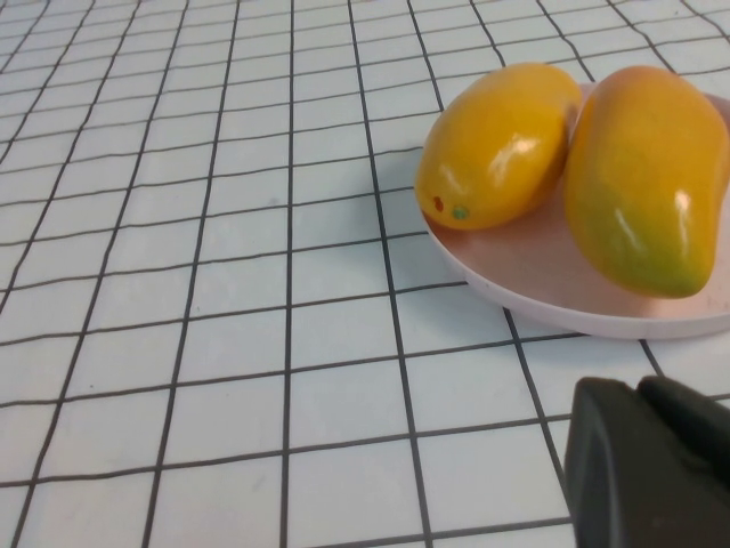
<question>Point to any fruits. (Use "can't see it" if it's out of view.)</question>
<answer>column 501, row 143</answer>
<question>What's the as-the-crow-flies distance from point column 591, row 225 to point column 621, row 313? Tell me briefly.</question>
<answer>Between point column 591, row 225 and point column 621, row 313, the distance is 4.0 cm.</answer>
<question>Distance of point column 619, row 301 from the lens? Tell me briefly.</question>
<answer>From where the picture was taken, point column 619, row 301 is about 29.2 cm away.</answer>
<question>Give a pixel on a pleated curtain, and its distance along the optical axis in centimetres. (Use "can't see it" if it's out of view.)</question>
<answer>can't see it</answer>
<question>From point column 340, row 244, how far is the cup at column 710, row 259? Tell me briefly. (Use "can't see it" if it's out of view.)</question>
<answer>can't see it</answer>
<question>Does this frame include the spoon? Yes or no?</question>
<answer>no</answer>
